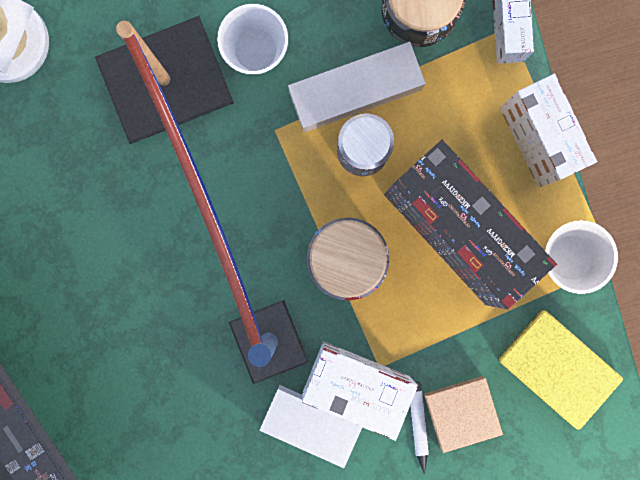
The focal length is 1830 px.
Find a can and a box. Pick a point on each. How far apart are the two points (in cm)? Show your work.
Can: pixel (364, 144), depth ~ 172.9 cm
Box: pixel (469, 228), depth ~ 163.7 cm
Difference across the image ~ 12.2 cm
Depth difference = 172.9 - 163.7 = 9.2 cm
Distance = sqrt(difference across the image**2 + depth difference**2) = sqrt(12.2**2 + 9.2**2) = 15.3 cm
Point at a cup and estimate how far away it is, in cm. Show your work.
Location: (252, 39)
Edge pixels: (218, 39), (287, 39)
Apparent span = 287 - 218 = 69 px
Actual span ~ 6.7 cm
Distance from the camera = focal length * actual span / apparent span = 1830 * 6.7 / 69 = 177.7 cm
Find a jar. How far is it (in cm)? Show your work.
Location: (347, 259)
Edge pixels: (319, 288), (376, 230)
Apparent span = sqrt((376 - 319)**2 + (288 - 230)**2) = 81 px
Actual span ~ 7.8 cm
Distance from the camera = focal length * actual span / apparent span = 1830 * 7.8 / 81 = 176.2 cm
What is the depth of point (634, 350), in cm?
248.3
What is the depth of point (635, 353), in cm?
248.2
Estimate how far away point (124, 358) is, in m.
1.860
